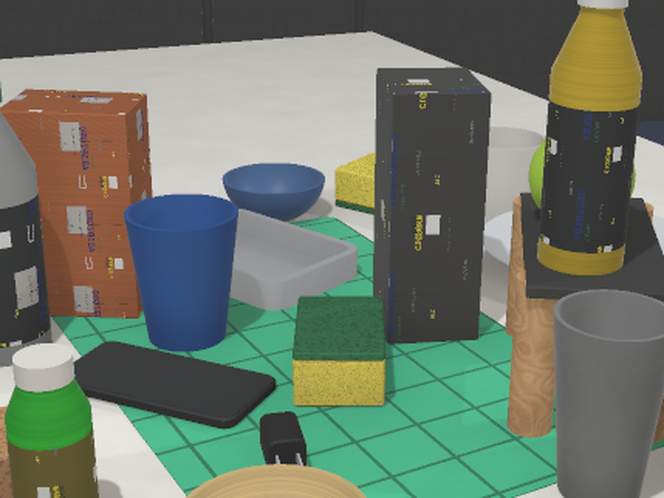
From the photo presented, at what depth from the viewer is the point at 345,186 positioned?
1145 mm

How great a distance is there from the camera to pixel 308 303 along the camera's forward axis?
0.837 meters

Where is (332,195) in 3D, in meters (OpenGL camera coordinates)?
(0.000, 0.054, -1.191)

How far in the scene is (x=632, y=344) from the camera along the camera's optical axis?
2.006 feet

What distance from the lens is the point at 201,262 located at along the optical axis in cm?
82.6

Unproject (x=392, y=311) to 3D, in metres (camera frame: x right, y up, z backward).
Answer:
(0.045, -0.046, -0.857)

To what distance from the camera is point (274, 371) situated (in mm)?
827

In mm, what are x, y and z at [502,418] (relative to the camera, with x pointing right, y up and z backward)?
(113, -112, -764)

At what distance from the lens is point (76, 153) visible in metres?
0.865

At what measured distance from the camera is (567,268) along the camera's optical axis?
0.717m

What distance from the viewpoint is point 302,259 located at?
101.8 centimetres

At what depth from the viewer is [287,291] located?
3.029 ft
